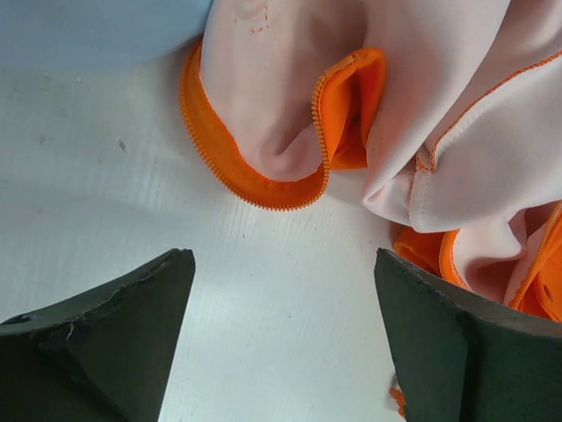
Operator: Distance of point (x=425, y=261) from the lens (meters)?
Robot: 0.262 m or so.
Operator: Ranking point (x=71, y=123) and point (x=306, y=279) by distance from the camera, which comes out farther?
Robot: That would be point (x=306, y=279).
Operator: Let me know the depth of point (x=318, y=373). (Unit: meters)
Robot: About 0.282 m from the camera.
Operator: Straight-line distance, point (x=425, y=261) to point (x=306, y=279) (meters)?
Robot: My estimate is 0.093 m.
